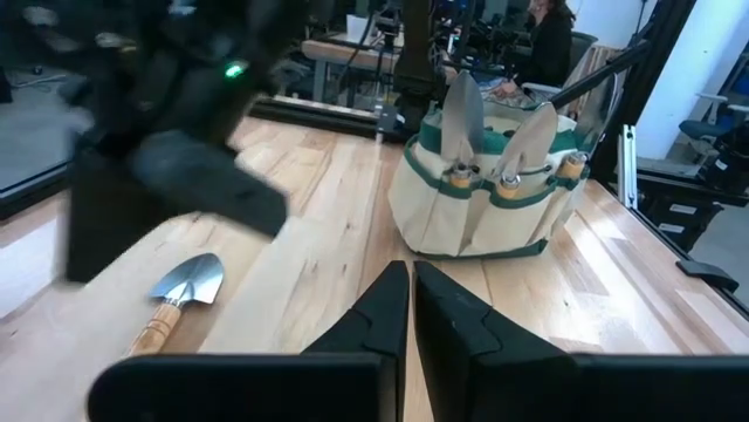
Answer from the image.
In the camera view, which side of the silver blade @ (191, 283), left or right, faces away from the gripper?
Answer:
Left.
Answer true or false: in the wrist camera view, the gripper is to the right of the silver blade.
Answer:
True.
